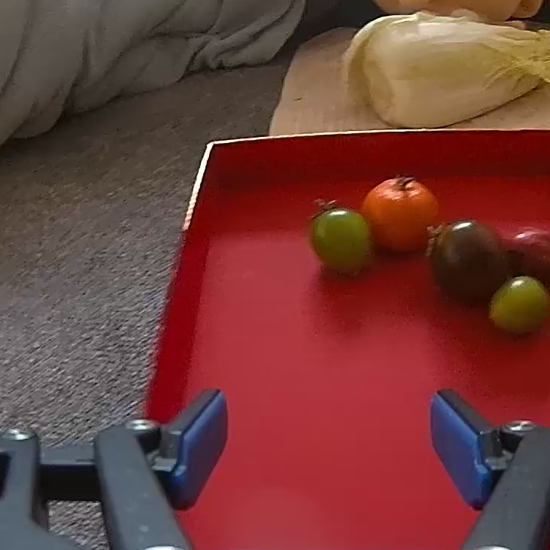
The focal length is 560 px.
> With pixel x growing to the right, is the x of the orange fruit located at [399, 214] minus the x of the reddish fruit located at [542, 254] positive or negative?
negative
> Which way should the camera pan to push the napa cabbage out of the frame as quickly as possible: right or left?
left
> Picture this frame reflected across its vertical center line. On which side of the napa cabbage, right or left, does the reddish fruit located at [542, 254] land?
left
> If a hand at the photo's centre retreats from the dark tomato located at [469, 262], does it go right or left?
left
